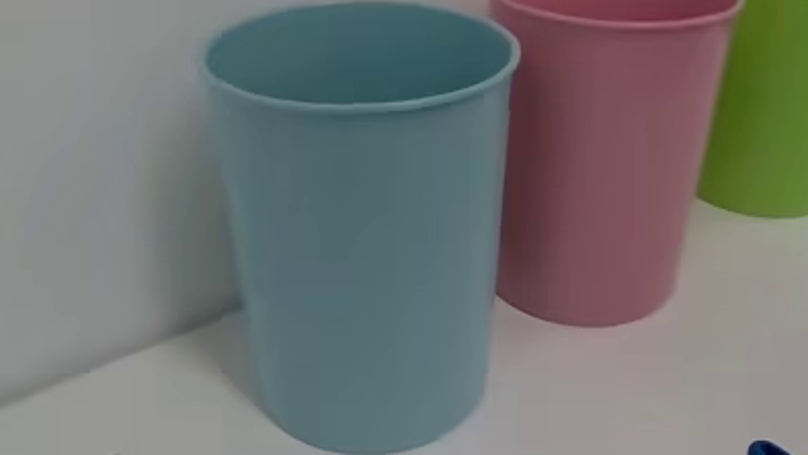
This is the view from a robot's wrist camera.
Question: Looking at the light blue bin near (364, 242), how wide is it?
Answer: It measures about 14.4 cm.

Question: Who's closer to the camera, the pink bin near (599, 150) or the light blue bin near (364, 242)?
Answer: Going with the light blue bin.

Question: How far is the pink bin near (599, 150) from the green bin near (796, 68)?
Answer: 24.2 cm or so.

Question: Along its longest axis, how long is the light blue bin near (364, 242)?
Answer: Approximately 26.9 cm.

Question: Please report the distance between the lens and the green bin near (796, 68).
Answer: Estimated at 64.0 cm.

